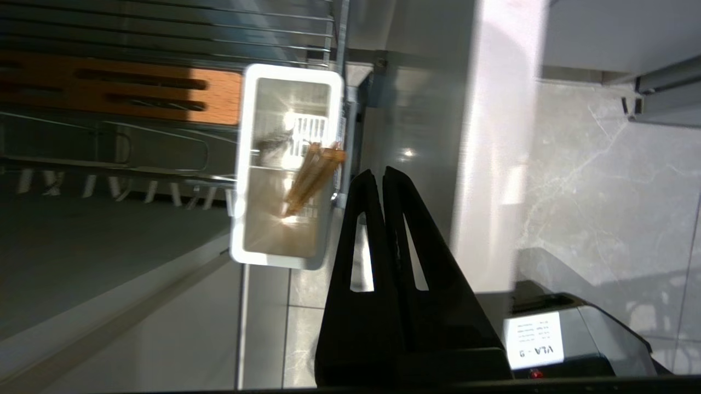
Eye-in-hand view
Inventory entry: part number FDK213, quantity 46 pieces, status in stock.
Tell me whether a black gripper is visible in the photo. Yes, a black gripper is visible.
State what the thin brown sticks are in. The thin brown sticks are in the white-rimmed rectangular container.
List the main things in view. Black gripper, white-rimmed container, brown sticks, slotted wooden piece, wire rack, tiled floor, device with a white label
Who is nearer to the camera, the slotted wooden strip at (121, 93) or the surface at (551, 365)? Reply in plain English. The slotted wooden strip at (121, 93) is in front.
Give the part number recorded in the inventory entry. The part number is FDK213.
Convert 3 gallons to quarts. 12 quarts
